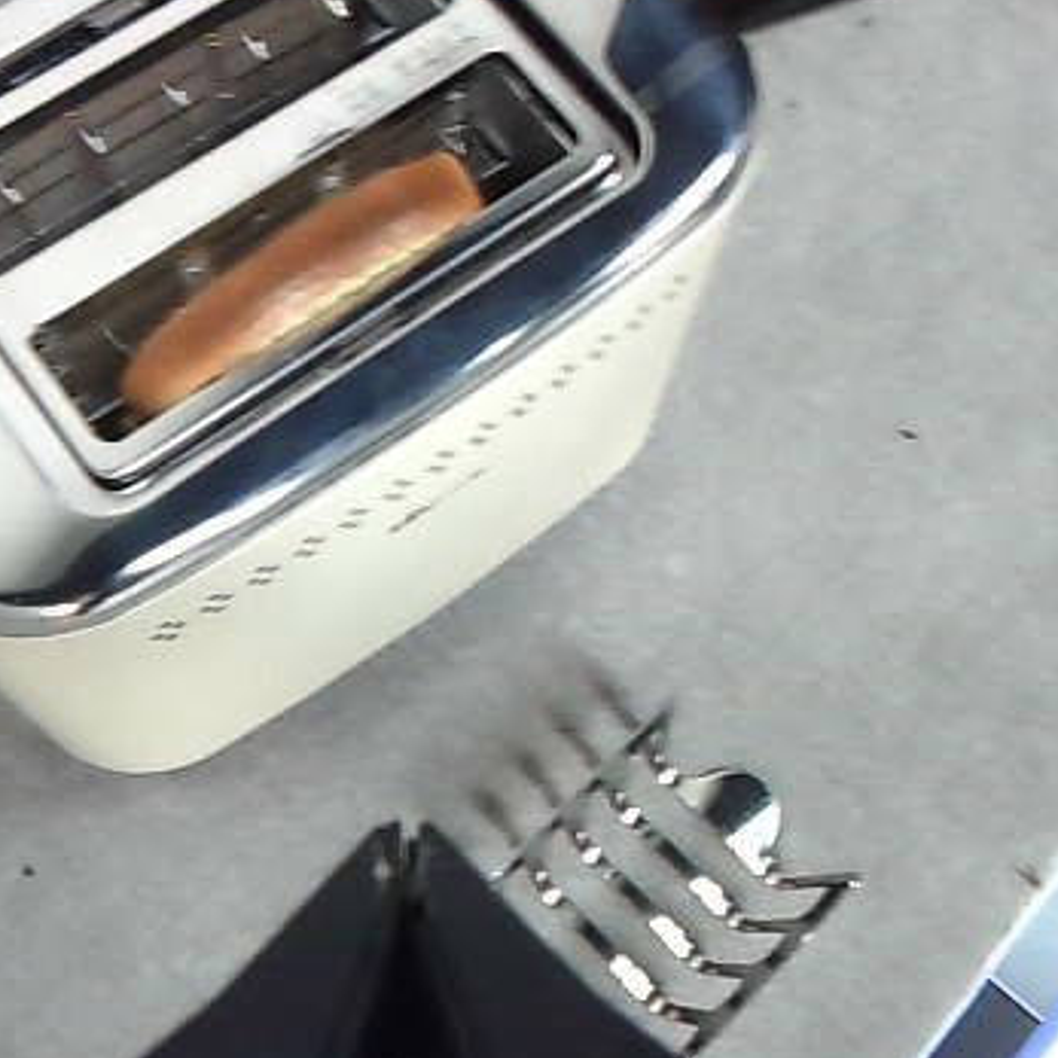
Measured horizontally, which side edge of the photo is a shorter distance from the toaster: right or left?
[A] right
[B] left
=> B
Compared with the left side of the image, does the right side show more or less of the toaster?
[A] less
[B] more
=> A
